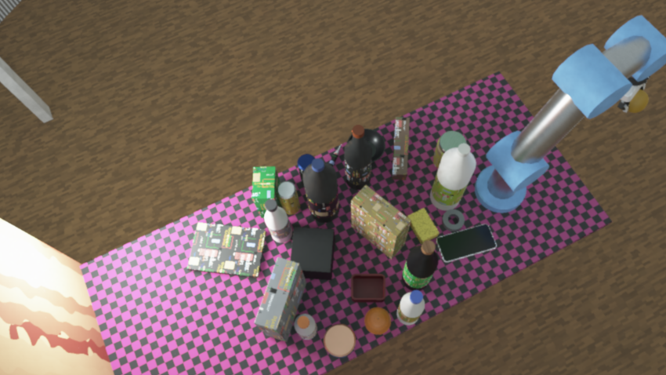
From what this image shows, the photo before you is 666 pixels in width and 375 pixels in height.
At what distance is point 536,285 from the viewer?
2349 millimetres

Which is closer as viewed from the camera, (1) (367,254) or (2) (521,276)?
(1) (367,254)

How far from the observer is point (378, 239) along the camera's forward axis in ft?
4.877

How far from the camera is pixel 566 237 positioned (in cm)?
155.3

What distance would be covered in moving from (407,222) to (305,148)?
1347 millimetres

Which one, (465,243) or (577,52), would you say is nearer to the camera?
(577,52)

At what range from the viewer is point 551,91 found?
2.719 m

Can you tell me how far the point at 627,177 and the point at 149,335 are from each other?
2.177 meters

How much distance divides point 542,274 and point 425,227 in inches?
42.40

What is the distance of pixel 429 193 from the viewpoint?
1.621 metres

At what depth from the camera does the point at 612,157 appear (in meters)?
2.568

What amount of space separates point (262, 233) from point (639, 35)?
1.093 m

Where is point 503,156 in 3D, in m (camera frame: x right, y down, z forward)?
(0.437, -0.079, 1.400)

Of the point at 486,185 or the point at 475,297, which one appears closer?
the point at 486,185

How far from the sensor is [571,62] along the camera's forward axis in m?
1.160

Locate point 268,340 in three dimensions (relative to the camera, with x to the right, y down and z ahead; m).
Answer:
(-0.175, 0.414, 1.473)

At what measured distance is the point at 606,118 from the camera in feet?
8.686

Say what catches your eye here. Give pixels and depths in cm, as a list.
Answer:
- tray (368,288): 151.5 cm
- box (265,187): 147.7 cm
